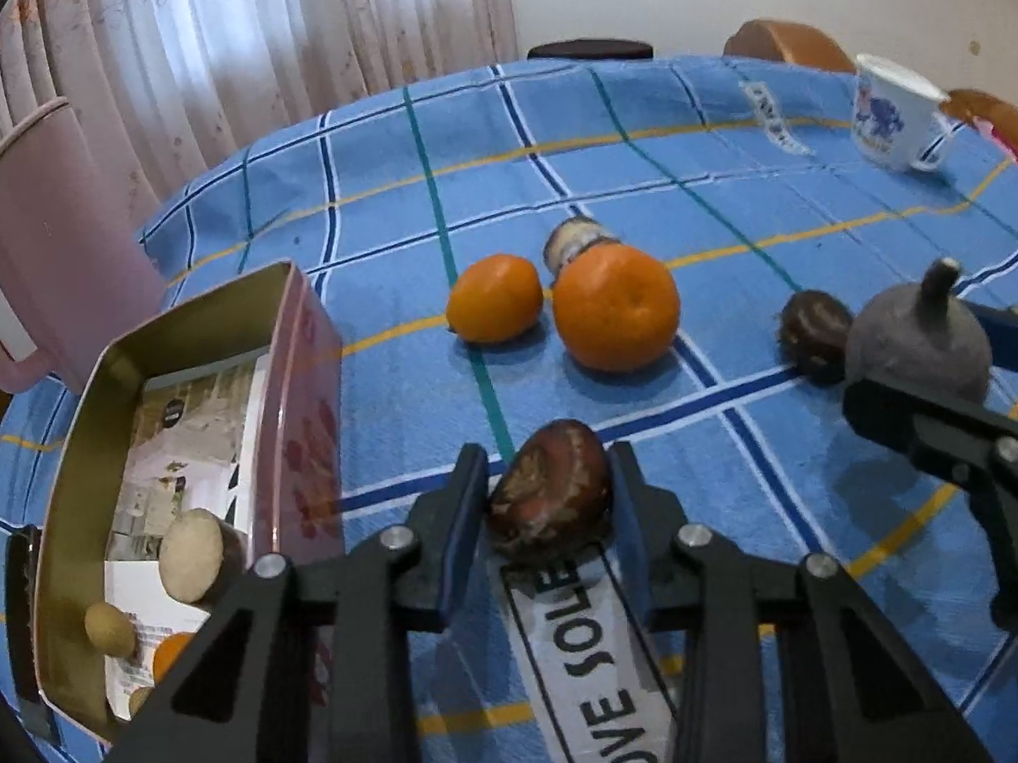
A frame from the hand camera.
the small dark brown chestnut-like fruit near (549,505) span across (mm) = 35
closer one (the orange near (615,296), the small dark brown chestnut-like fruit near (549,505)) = small dark brown chestnut-like fruit
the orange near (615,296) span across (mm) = 45
